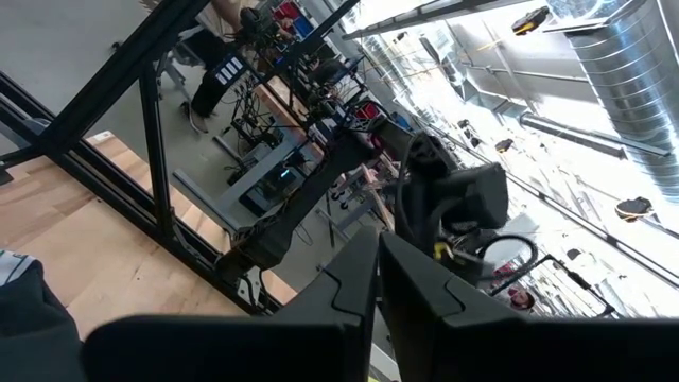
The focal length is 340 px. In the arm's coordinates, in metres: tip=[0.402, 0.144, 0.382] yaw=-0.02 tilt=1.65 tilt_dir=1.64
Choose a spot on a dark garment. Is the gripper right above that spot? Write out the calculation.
Dark garment: pixel (40, 344)
Where the gripper would land: below the picture
Offset right in the picture ≈ -0.060 m
Offset up in the picture ≈ 0.126 m
Picture right, in the arm's axes = (cos(yaw), sin(yaw)) = (cos(-0.02), sin(-0.02)) = (1.000, -0.020)
Picture up, in the arm's axes = (-sin(yaw), cos(yaw)) = (0.020, 1.000)
Move = offset right × picture right + offset up × picture up = -0.060 × (1.000, -0.020) + 0.126 × (0.020, 1.000) = (-0.057, 0.127) m
Target = tip + move = (0.402, 0.144) + (-0.057, 0.127) = (0.345, 0.271) m
Length of the move = √((-0.057)² + 0.127²) = 0.139 m
Lined up (within 0.02 m)? 0.139 ≥ 0.02, so no
